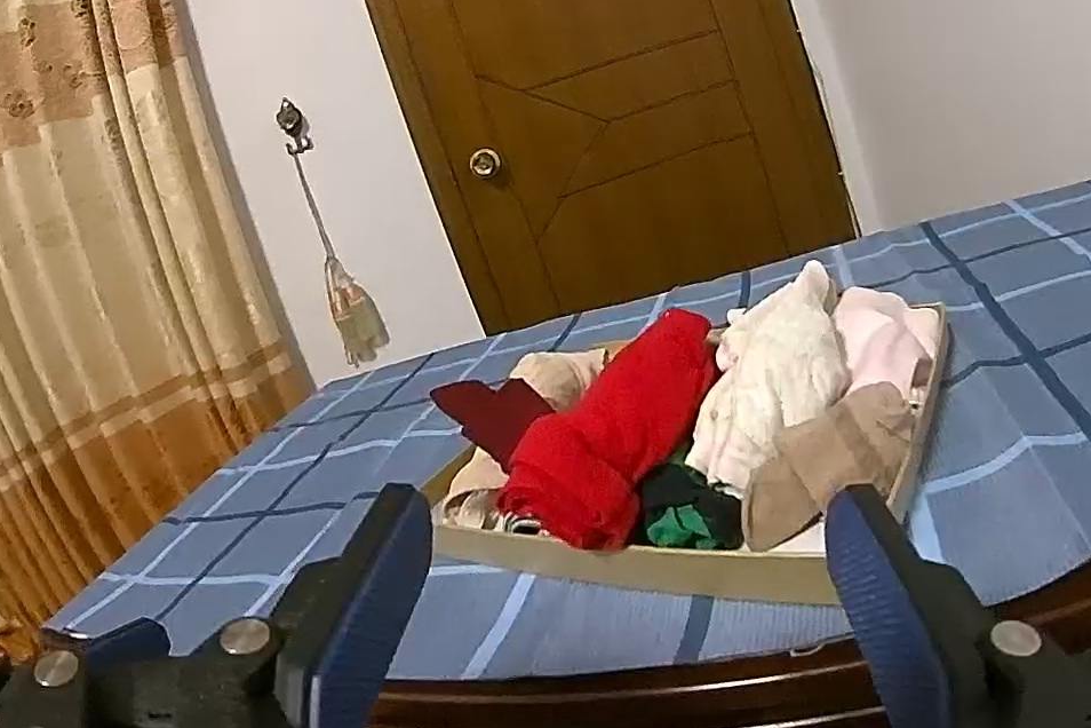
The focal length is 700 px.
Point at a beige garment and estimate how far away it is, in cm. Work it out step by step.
Pixel: (860, 438)
Endpoints: (743, 500), (918, 421)
Size in the image = sqrt((918 - 743)^2 + (500 - 421)^2) = 192 px
Physical size ≈ 9.0 cm
Depth = focal length * physical size / size in the image = 700 * 9.0 / 192 = 32.8 cm
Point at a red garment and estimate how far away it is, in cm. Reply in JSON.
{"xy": [581, 459], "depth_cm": 31.6}
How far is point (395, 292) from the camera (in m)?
1.515
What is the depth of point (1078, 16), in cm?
73.9
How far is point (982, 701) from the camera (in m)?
0.063
